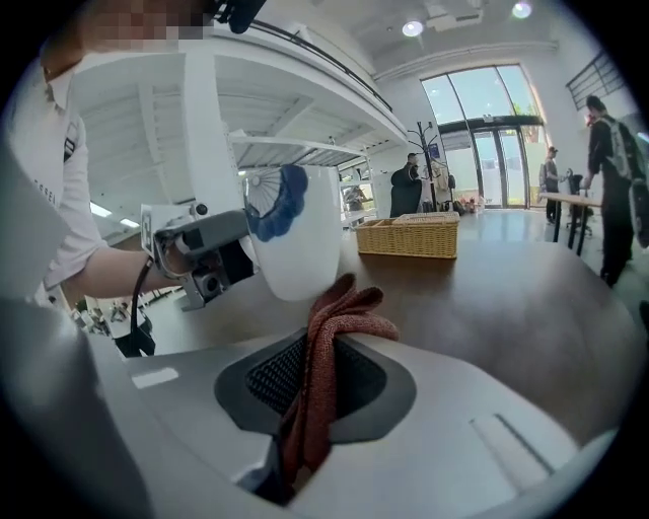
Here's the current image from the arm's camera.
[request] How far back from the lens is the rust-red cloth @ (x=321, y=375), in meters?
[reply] 0.085 m
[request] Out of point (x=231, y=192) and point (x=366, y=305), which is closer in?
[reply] Point (x=366, y=305)
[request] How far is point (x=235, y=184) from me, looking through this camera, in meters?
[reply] 0.767 m
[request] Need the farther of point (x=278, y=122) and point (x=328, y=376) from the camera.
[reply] Point (x=278, y=122)
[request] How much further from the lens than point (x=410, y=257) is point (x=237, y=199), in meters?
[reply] 0.398 m
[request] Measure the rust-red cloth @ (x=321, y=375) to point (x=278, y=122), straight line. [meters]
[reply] 3.175 m
